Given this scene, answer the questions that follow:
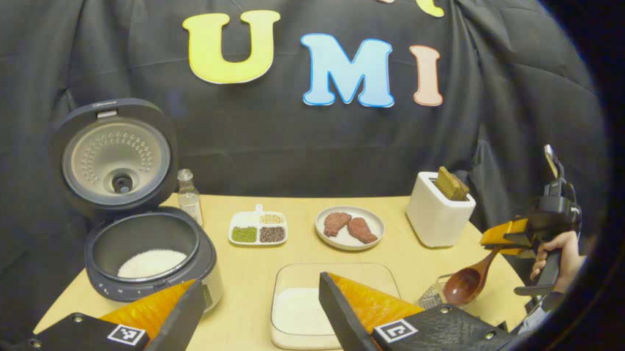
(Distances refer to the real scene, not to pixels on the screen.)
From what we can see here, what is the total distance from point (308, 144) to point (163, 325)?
88.2 centimetres

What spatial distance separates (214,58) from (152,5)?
41.3cm

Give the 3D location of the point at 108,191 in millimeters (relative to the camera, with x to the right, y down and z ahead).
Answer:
(-400, 41, 333)

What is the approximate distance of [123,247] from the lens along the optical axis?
346 millimetres

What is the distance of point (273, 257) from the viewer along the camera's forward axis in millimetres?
575

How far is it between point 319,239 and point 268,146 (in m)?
0.447

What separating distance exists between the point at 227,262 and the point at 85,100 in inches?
36.54

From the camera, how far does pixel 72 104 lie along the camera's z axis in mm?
530

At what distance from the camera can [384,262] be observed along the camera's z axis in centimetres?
59.0

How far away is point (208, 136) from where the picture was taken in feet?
2.643

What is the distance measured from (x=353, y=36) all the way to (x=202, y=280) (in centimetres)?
100.7

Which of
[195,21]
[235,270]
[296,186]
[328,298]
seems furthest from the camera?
[296,186]

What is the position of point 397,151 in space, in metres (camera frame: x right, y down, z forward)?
(0.403, -0.125, 1.046)

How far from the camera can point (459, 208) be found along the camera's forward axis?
0.568m

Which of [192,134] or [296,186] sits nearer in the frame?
[192,134]

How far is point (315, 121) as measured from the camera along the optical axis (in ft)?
2.921

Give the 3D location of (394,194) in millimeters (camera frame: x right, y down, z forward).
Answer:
(425, 113, 1153)

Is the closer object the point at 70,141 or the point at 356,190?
the point at 70,141

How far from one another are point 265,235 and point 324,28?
87.2cm

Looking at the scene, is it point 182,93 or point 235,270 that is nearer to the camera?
point 235,270

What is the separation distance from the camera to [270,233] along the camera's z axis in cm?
65.5

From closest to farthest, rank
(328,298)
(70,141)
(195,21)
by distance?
(328,298) < (70,141) < (195,21)

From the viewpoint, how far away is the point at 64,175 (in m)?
0.227
